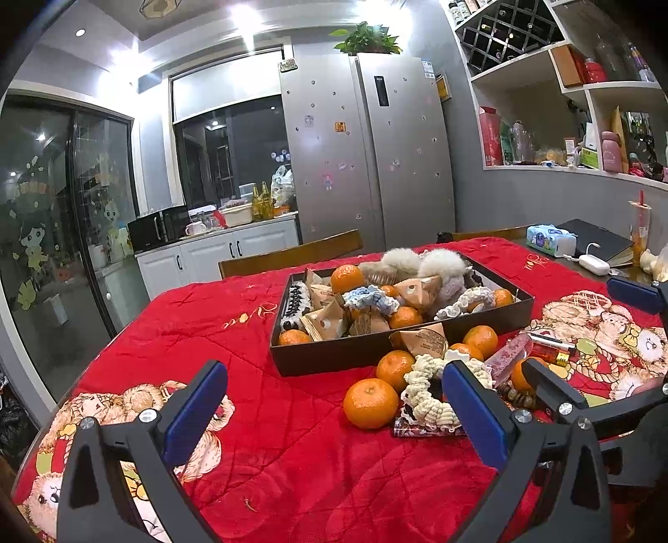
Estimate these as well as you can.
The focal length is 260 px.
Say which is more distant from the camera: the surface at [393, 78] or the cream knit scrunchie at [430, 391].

surface at [393, 78]

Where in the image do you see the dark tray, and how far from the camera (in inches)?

[334, 355], 9.7 in

